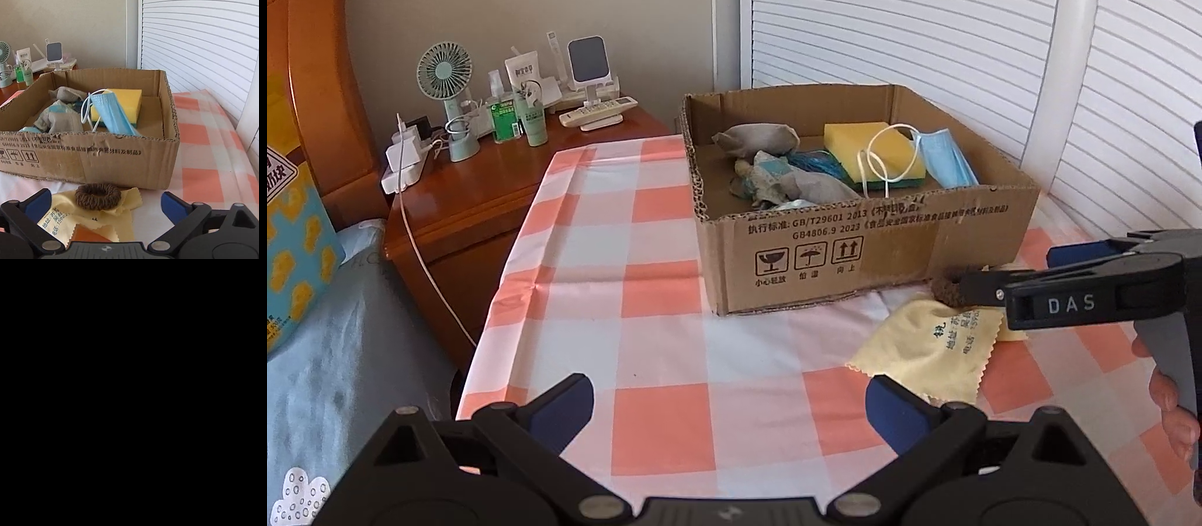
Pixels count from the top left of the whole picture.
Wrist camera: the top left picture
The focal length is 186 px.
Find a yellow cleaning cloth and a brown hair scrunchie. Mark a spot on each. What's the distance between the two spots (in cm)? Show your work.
Yellow cleaning cloth: at (88, 217), depth ≈ 17.2 cm
Brown hair scrunchie: at (98, 196), depth ≈ 18.6 cm
Gap across the image ≈ 2.1 cm
Depth gap = 18.6 - 17.2 = 1.4 cm
Straight-line distance = √(gap across the image² + depth gap²) = √(2.1² + 1.4²) = 2.5 cm
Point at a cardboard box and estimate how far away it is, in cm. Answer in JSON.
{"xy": [88, 160], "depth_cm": 19.3}
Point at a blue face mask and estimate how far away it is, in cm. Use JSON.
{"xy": [113, 113], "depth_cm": 18.8}
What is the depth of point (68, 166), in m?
0.20
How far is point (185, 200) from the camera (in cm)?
19.9
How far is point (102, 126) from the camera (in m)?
0.29
